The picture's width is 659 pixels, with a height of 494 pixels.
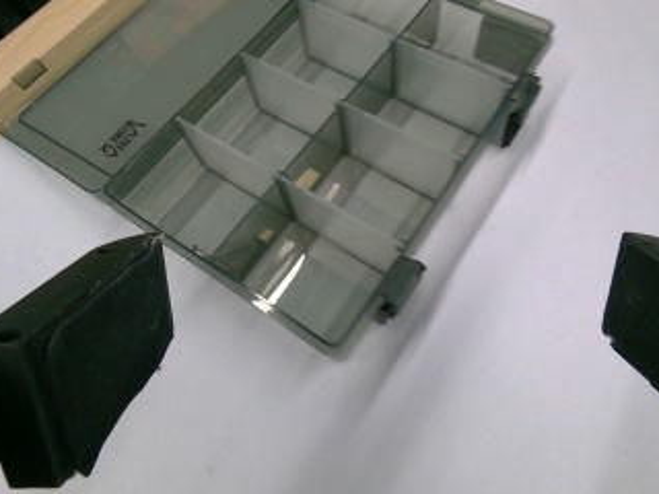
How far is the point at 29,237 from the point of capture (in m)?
0.248

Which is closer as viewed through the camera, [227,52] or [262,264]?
[262,264]

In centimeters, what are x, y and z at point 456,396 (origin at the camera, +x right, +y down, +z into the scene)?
(5.5, 6.5, 19.0)

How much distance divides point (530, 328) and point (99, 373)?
0.593ft

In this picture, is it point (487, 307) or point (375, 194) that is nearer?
point (487, 307)

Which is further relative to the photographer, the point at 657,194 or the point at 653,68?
the point at 653,68

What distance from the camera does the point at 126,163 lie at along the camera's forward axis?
215mm

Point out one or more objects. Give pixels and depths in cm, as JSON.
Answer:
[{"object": "box", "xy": [332, 175], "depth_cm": 24.3}]

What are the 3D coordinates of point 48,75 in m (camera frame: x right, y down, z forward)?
(-0.175, -0.108, 0.289)

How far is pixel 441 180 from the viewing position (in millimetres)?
211

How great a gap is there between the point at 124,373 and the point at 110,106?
23.3cm

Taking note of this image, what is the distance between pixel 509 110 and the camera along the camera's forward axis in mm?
212

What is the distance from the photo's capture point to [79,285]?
0.236ft

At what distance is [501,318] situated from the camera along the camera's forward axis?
0.662 ft

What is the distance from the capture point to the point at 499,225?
0.221 m

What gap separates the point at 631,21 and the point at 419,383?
26.3 centimetres

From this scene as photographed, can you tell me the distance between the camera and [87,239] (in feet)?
0.798

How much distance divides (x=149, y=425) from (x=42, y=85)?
222mm
